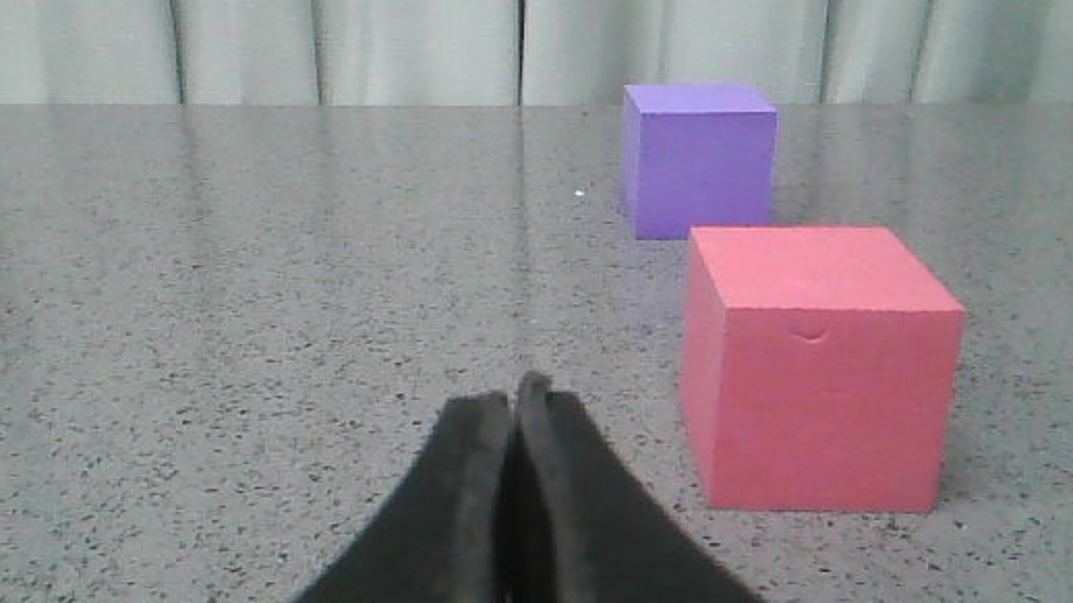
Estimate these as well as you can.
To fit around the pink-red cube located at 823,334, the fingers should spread 7.6 centimeters.
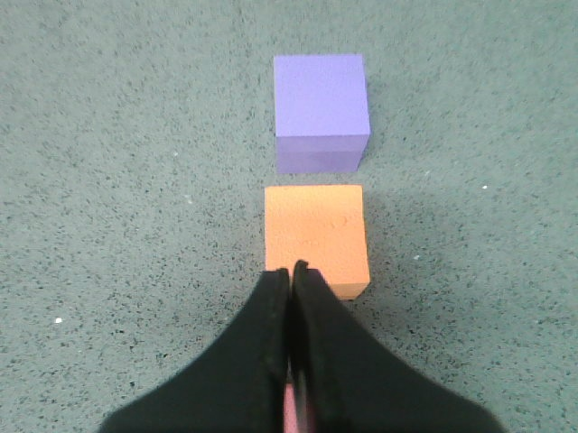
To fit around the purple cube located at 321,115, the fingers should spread 5.9 centimeters.
